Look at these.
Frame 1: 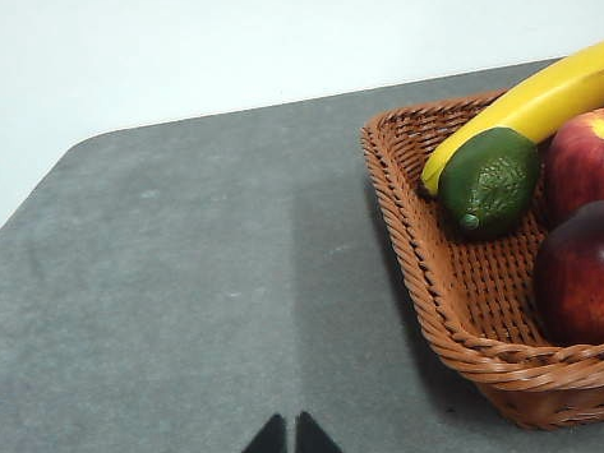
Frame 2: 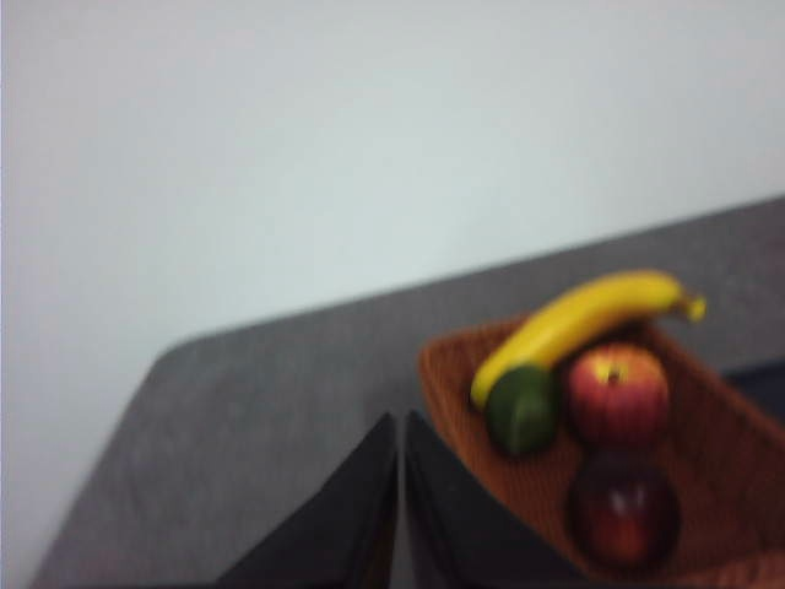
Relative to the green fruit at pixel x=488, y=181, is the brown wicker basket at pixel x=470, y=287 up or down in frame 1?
down

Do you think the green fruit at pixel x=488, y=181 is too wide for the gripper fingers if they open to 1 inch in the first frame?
yes

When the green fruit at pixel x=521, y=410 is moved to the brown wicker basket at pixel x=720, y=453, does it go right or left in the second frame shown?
right

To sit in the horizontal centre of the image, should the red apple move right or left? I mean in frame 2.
left

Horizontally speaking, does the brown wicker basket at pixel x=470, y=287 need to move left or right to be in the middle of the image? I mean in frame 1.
left

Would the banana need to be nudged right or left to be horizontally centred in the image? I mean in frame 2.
left

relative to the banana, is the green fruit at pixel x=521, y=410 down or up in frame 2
down

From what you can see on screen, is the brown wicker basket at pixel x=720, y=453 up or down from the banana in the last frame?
down

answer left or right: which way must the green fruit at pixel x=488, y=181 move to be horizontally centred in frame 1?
left

